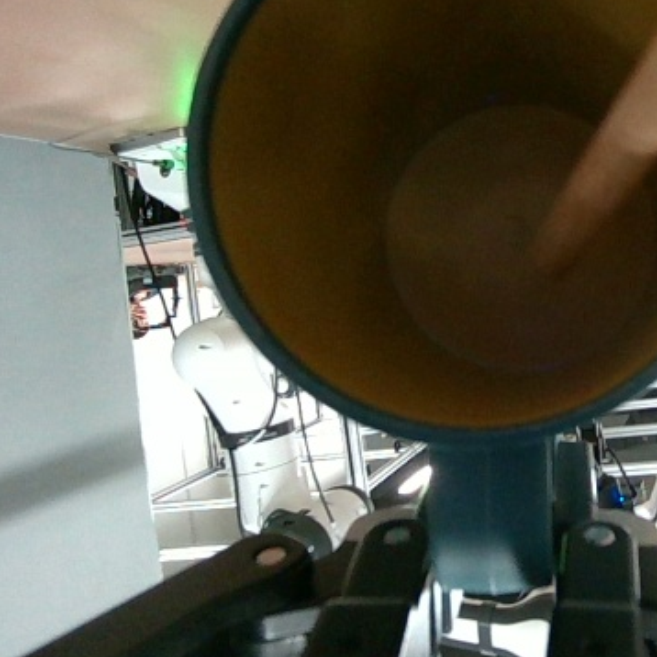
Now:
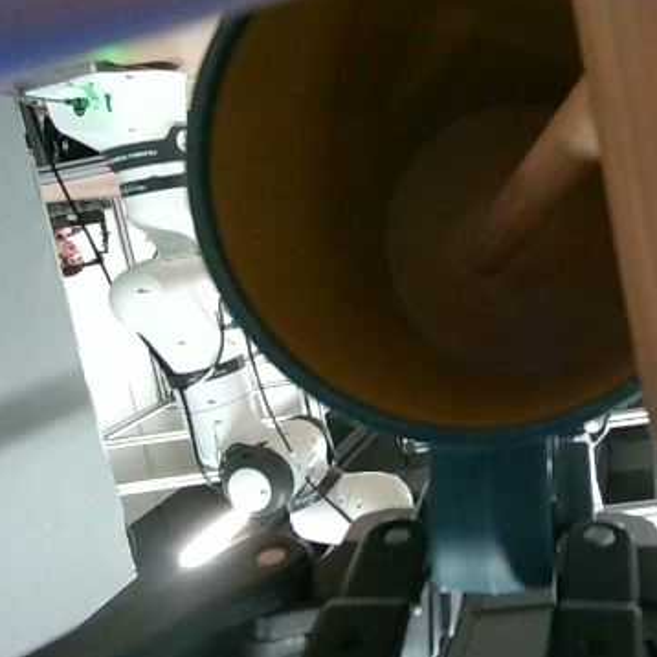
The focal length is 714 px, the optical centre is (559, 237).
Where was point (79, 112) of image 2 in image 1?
[164, 173]
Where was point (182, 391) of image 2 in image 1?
[232, 452]
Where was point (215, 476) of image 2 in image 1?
hidden
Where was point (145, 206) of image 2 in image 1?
hidden
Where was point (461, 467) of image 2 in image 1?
on the gripper
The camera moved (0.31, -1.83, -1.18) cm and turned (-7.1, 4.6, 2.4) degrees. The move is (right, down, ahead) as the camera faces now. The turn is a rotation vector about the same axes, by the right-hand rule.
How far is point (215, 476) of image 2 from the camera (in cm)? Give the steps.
Same point in image 1: hidden, so can't triangulate
Depth by eye ≈ 109.1 cm
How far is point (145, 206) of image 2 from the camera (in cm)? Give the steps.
Same point in image 1: hidden, so can't triangulate
Depth by eye ≈ 108.1 cm
